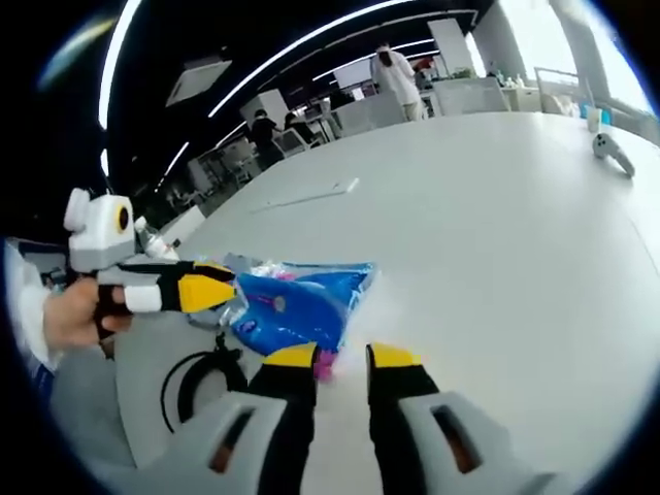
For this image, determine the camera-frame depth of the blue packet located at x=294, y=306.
The blue packet located at x=294, y=306 has a depth from the camera of 17.6 centimetres.
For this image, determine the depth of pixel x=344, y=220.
Pixel x=344, y=220 has a depth from the camera of 29.7 centimetres.
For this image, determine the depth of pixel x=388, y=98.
Pixel x=388, y=98 has a depth from the camera of 117.8 centimetres.
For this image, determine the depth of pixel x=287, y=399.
Pixel x=287, y=399 has a depth from the camera of 6.2 centimetres.
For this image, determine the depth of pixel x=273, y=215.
Pixel x=273, y=215 has a depth from the camera of 43.8 centimetres.
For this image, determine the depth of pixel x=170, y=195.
Pixel x=170, y=195 has a depth from the camera of 432.1 centimetres.
